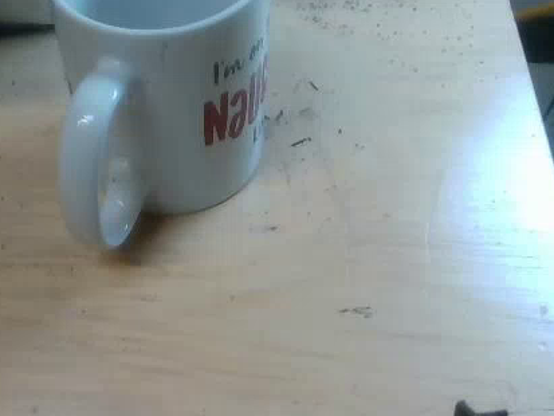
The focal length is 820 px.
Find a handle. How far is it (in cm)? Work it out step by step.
Position in the image: (103, 188)
Edge pixels: (88, 76), (110, 248)
Size in the image = sqrt((110 - 88)^2 + (248 - 76)^2) = 173 px
Physical size ≈ 6.5 cm
Depth = focal length * physical size / size in the image = 820 * 6.5 / 173 = 30.8 cm
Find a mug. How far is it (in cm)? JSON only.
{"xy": [164, 61], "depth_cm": 28.0}
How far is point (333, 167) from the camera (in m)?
0.362
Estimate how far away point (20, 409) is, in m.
0.307
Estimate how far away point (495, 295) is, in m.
0.321
